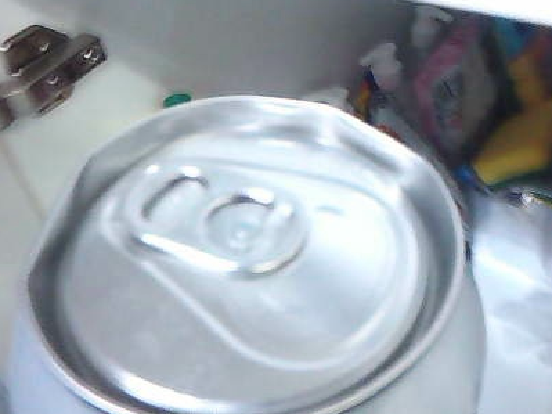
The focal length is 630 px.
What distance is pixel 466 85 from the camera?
65.0 cm

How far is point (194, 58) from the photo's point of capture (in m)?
0.47

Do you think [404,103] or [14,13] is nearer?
[14,13]

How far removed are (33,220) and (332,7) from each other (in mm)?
349

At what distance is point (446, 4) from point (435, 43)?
569 mm

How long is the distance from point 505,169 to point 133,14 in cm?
38.1

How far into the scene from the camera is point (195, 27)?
1.508ft

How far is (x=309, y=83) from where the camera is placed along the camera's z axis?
0.60 m

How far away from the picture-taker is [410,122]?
59.4 cm

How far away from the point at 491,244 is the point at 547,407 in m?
0.17

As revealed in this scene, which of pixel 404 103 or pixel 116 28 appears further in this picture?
pixel 404 103

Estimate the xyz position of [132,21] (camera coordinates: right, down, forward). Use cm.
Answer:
(-9.4, -12.2, 41.2)

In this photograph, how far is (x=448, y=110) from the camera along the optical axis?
0.64m

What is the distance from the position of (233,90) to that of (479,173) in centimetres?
27.0

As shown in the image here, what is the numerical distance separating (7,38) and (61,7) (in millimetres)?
38

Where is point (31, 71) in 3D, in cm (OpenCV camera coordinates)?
(-13.7, -7.6, 36.0)

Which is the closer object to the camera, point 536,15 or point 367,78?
point 536,15

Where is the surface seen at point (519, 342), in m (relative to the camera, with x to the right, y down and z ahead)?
(0.198, 0.110, 0.510)

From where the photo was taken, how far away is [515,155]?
0.59 m

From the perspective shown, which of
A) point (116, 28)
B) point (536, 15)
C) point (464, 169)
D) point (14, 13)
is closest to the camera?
point (536, 15)

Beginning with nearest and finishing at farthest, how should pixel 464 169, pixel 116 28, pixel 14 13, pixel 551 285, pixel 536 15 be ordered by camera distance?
pixel 536 15, pixel 14 13, pixel 116 28, pixel 551 285, pixel 464 169

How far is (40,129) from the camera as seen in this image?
381 millimetres

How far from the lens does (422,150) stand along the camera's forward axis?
58.1 centimetres
